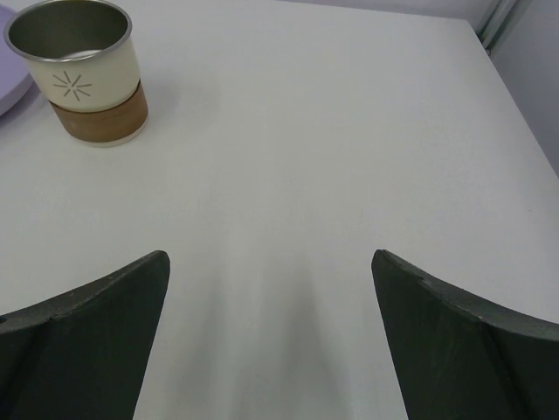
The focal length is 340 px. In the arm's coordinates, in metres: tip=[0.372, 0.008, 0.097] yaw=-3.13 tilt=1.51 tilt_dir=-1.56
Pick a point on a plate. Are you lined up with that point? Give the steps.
Plate: pixel (16, 82)
Where the gripper would land, going straight down: (262, 321)
Offset right in the picture ≈ -0.207 m
Offset up in the picture ≈ 0.177 m
Picture right, in the arm's axes = (cos(yaw), sin(yaw)) = (cos(-3.13), sin(-3.13)) = (-1.000, -0.012)
Picture up, in the arm's axes = (-sin(yaw), cos(yaw)) = (0.012, -1.000)
Move = offset right * picture right + offset up * picture up = -0.207 * (-1.000, -0.012) + 0.177 * (0.012, -1.000) = (0.209, -0.175) m
Goal = tip + move = (0.372, 0.008) + (0.209, -0.175) = (0.581, -0.167) m
Length of the move = sqrt(0.209^2 + (-0.175)^2) = 0.273 m
Lined up (within 0.02 m)? 0.273 >= 0.02, so no
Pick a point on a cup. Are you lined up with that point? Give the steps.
Cup: pixel (74, 45)
Where the gripper would land, going straight down: (262, 321)
Offset right in the picture ≈ -0.153 m
Offset up in the picture ≈ 0.186 m
Picture right, in the arm's axes = (cos(yaw), sin(yaw)) = (cos(-3.13), sin(-3.13)) = (-1.000, -0.012)
Picture up, in the arm's axes = (-sin(yaw), cos(yaw)) = (0.012, -1.000)
Move = offset right * picture right + offset up * picture up = -0.153 * (-1.000, -0.012) + 0.186 * (0.012, -1.000) = (0.155, -0.184) m
Goal = tip + move = (0.372, 0.008) + (0.155, -0.184) = (0.527, -0.176) m
Length of the move = sqrt(0.155^2 + (-0.184)^2) = 0.241 m
Lined up (within 0.02 m)? 0.241 >= 0.02, so no
